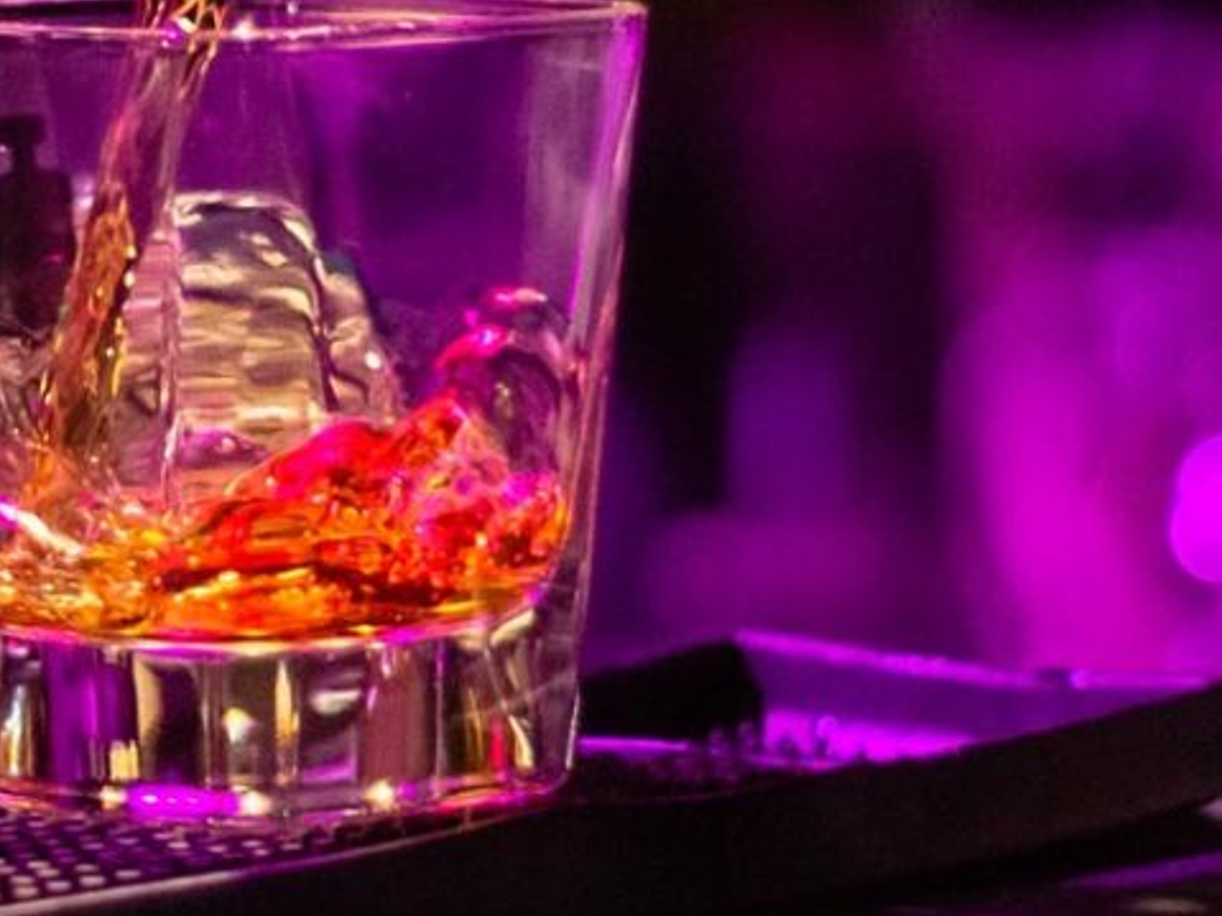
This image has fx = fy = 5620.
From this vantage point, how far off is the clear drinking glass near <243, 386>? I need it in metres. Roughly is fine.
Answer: Somewhere near 0.60 m.
